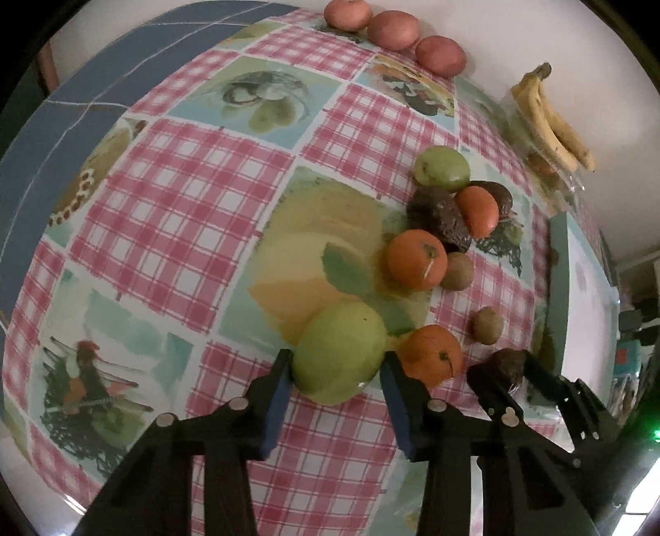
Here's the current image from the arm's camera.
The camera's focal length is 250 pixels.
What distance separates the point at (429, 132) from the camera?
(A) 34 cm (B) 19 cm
B
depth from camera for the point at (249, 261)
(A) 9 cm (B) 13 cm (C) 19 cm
B
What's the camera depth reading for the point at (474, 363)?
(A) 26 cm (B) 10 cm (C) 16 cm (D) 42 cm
C
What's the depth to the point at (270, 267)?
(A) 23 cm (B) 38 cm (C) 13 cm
C
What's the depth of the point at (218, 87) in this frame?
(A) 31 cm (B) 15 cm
B
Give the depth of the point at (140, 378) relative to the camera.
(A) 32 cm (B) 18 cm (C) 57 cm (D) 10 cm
D
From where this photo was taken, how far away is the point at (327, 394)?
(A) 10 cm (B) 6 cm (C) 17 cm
A
